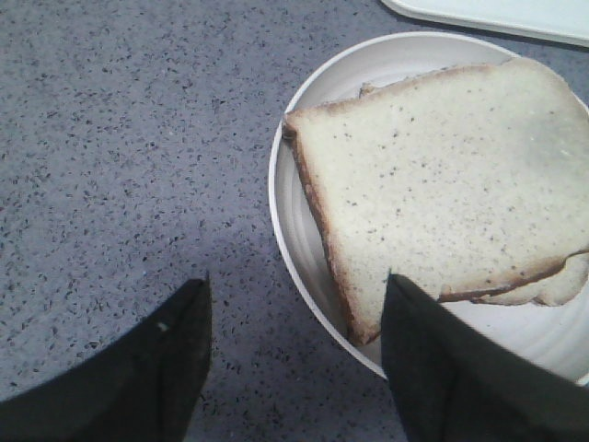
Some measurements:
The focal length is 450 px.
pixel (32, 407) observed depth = 6.5 centimetres
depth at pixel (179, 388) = 9.2 centimetres
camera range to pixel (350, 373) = 21.6 centimetres
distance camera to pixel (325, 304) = 20.8 centimetres
